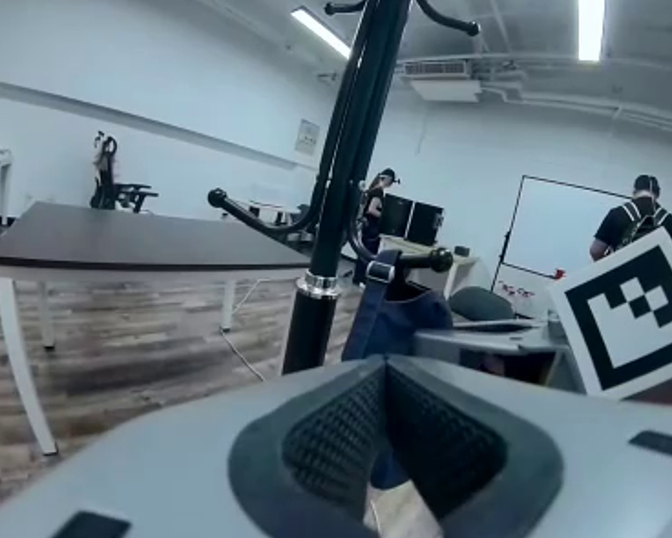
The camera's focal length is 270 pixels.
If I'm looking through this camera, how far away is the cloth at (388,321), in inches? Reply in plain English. Looking through the camera, the cloth at (388,321) is about 9.0 inches away.
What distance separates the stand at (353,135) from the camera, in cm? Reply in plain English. In this image, the depth of the stand at (353,135) is roughly 26.0 centimeters.
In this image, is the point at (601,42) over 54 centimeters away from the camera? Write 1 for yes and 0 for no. 1
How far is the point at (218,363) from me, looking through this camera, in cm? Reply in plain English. The camera sees the point at (218,363) at a depth of 160.5 centimeters.
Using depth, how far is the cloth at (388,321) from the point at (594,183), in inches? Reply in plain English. Straight-line distance, the cloth at (388,321) to the point at (594,183): 138.9 inches.
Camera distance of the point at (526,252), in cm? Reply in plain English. Measured from the camera, the point at (526,252) is 224.7 centimeters away.
